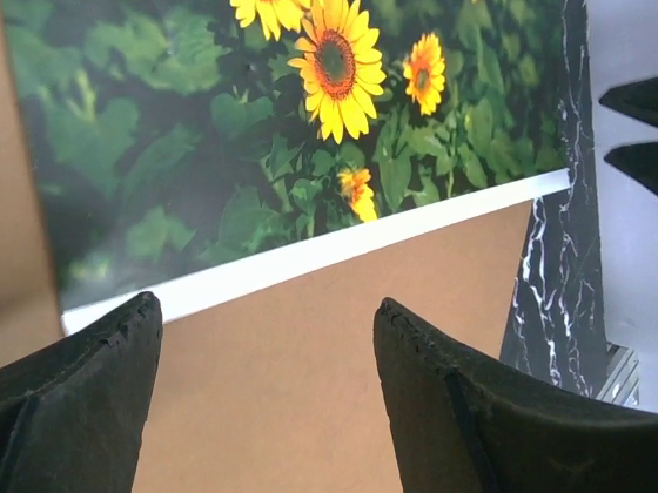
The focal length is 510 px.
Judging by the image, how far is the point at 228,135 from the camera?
22.1cm

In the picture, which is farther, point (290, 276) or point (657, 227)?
point (657, 227)

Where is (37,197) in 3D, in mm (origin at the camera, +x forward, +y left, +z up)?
(169, 103, 17)

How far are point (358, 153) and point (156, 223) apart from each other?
12.3cm

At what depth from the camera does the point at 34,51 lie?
162mm

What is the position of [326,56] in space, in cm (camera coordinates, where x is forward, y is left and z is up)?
(25.2, 0.2, 9.4)

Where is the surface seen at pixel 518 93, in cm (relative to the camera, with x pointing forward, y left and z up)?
(38.8, -13.8, 11.3)

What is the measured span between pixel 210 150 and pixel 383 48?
123 mm

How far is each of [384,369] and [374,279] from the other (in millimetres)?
167

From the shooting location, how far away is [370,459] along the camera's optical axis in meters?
0.330

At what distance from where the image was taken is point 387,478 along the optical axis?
34.8 centimetres

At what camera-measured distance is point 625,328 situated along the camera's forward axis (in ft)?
2.098

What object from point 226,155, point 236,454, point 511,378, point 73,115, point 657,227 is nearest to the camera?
point 511,378

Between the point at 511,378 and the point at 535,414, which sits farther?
the point at 511,378

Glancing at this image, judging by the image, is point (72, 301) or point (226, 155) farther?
point (226, 155)

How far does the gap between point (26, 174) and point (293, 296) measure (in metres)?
0.139

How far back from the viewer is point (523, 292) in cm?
44.4

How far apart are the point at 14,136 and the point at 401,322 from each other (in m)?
0.141

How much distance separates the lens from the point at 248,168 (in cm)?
23.1

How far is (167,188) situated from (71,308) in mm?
60

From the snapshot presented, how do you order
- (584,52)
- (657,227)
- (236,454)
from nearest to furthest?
(236,454), (584,52), (657,227)

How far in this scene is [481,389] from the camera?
8.2cm

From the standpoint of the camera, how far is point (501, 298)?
1.371 ft
